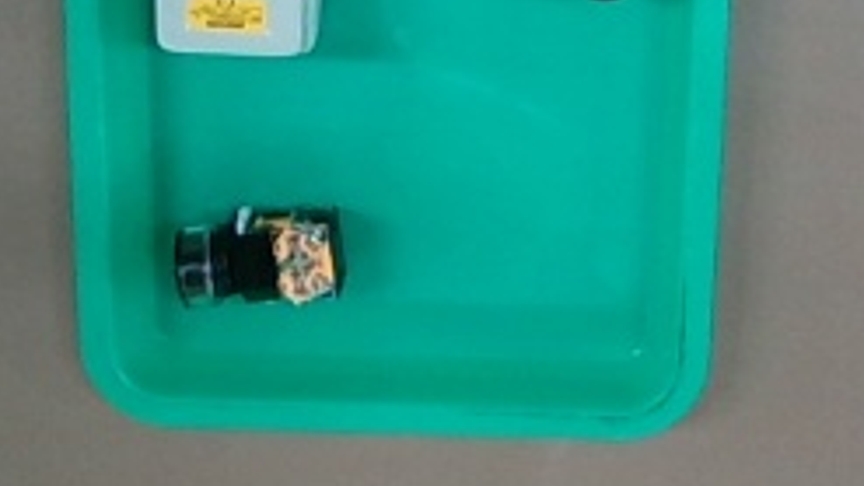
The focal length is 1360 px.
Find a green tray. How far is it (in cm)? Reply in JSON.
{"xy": [113, 333], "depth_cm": 56.6}
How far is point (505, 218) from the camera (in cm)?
58.3
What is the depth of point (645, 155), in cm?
57.5
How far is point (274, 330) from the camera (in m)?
0.592
